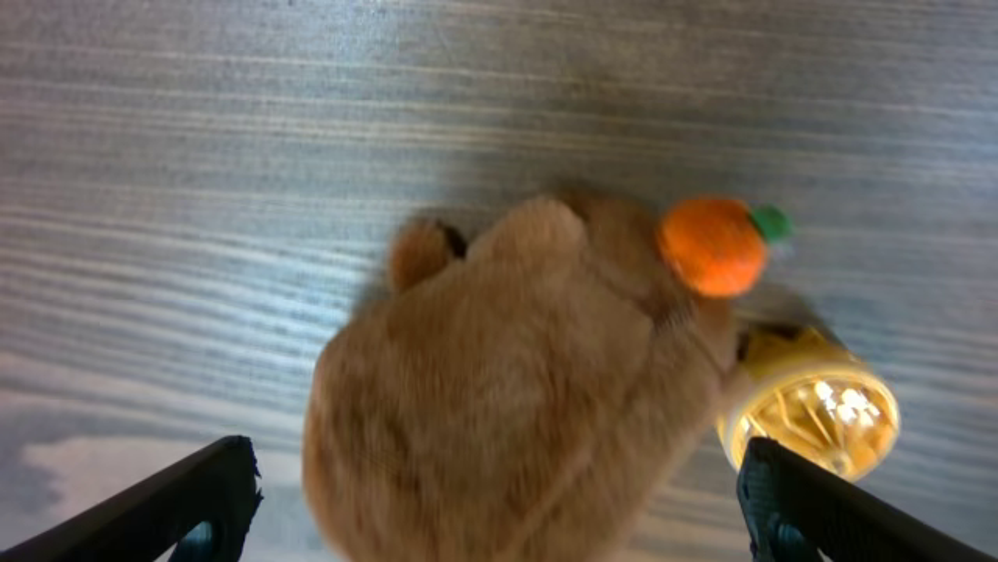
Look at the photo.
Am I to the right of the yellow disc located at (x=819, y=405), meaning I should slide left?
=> no
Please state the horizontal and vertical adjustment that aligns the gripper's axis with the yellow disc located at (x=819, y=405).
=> 3.8 inches to the right and 1.0 inches down.
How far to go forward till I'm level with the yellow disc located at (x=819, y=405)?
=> 1.9 inches.
